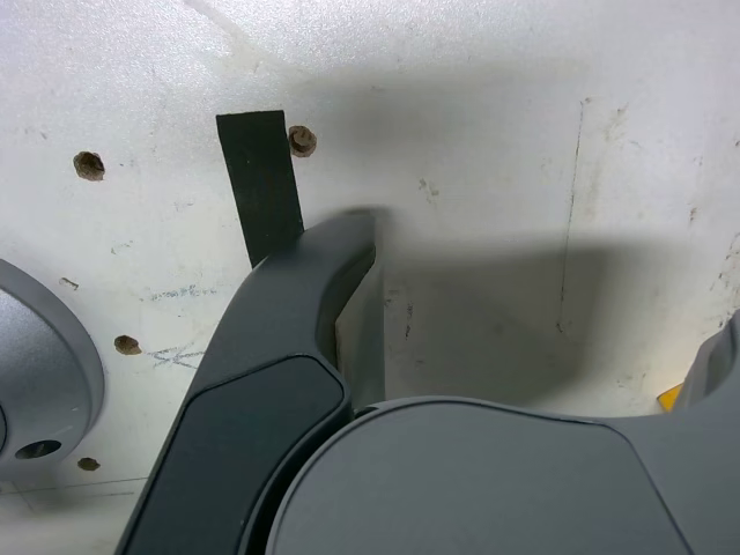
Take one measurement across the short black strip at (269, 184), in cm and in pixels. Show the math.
True size ≈ 2.0 cm
Edges: (233, 192), (295, 180)
Apparent size = √((295 - 233)² + (192 - 180)²) = 63 px
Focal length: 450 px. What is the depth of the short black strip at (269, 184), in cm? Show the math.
Distance = focal length × true size / apparent size = 450 × 2.0 / 63 = 14.3 cm
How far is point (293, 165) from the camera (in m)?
0.139
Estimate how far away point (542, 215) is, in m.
0.155
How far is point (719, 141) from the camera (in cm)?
14.6
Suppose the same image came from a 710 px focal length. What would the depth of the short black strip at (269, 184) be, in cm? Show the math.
Distance = focal length × true size / apparent size = 710 × 2.0 / 63 = 22.5 cm
